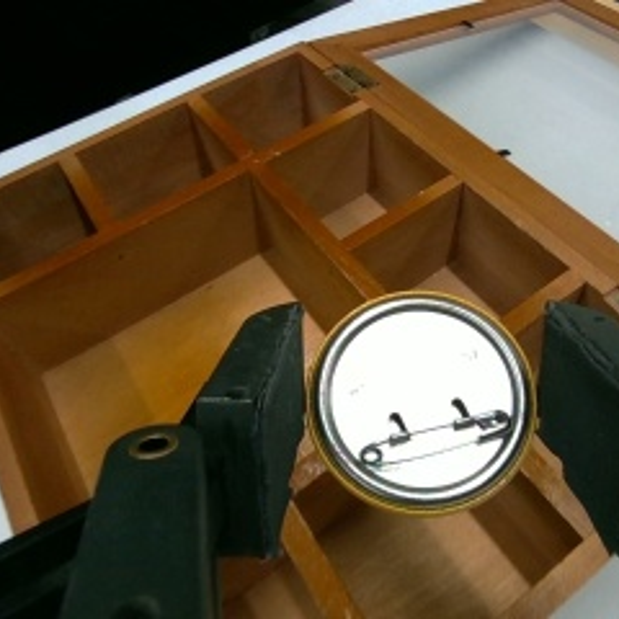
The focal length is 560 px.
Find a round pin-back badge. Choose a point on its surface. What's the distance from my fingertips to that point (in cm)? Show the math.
Where the fingertips would meet: pixel (419, 352), depth ≈ 11.2 cm
Round pin-back badge: pixel (421, 401), depth ≈ 9.0 cm
Ahead = object depth - fingertip depth = 9.0 - 11.2 = -2.2 cm
Right of the fingertips ≈ -0.1 cm
Down from the fingertips ≈ 0.6 cm
Straight-line distance = √(ahead² + right² + down²) = √((-2.2)² + (-0.1)² + 0.6²) = 2.3 cm
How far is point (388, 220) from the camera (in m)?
0.212
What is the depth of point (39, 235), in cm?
26.3
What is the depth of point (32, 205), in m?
0.252
